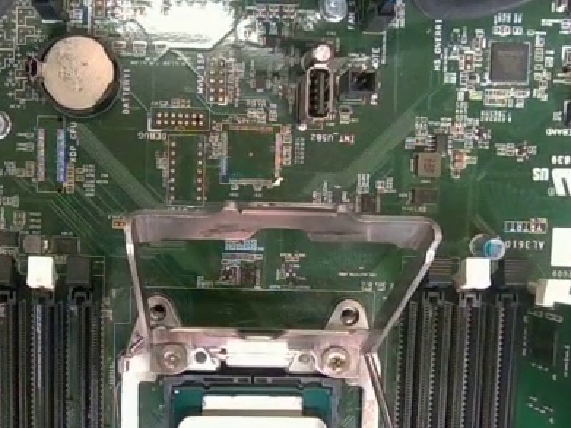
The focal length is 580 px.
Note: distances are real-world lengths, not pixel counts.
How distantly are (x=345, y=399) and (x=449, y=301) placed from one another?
1.63 inches

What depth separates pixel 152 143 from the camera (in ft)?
0.543

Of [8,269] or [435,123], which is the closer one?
[8,269]

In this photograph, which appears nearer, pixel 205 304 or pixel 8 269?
pixel 8 269

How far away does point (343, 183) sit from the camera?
173 millimetres

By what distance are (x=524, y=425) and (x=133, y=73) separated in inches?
5.90

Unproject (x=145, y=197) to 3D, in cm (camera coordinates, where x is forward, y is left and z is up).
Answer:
(16.5, 4.1, 0.5)

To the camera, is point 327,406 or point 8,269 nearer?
point 8,269

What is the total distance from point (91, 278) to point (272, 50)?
0.083 m

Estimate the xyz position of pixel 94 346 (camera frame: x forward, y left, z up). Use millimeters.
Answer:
(161, 56, -39)

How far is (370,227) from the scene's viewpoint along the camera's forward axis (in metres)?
0.172

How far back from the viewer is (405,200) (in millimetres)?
176

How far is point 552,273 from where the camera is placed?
18.1 centimetres

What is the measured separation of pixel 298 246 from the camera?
171 mm

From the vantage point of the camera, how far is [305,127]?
0.171 meters

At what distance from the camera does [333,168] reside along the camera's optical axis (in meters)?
0.173

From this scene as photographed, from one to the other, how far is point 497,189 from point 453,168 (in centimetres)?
1.5

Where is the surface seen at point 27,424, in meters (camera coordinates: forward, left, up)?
(0.158, 0.076, -0.062)

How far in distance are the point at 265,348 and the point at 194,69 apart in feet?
0.270

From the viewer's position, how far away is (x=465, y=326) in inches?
6.83

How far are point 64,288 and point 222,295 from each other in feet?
0.149
